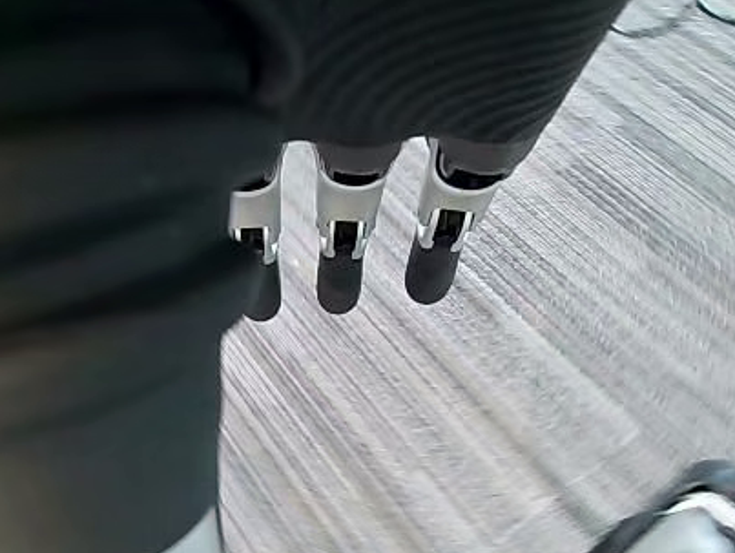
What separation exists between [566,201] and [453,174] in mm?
508

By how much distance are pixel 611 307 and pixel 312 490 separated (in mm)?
347

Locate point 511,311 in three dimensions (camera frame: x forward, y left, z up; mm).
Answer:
(580, -144, -38)

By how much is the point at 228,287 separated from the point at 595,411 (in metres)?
0.536

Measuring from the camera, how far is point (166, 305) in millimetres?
59

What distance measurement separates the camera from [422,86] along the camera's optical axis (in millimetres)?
85

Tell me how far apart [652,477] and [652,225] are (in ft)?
0.789

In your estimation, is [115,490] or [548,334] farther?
[548,334]

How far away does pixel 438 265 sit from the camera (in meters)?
0.176

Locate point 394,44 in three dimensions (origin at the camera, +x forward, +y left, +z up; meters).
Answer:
(0.076, -0.003, 0.029)

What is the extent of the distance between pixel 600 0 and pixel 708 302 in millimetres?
552

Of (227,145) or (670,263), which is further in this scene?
(670,263)

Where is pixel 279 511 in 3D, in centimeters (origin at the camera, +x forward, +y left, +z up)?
(55.5, 9.2, -25.0)

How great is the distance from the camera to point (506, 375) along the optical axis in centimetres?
56.0

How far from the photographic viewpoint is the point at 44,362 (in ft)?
0.172

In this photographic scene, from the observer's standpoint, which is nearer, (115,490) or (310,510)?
(115,490)

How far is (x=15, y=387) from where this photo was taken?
52 mm

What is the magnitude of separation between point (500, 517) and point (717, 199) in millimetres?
366

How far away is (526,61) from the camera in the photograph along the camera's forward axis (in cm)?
8.4

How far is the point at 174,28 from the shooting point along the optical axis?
5.1cm

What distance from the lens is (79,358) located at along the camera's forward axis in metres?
0.054
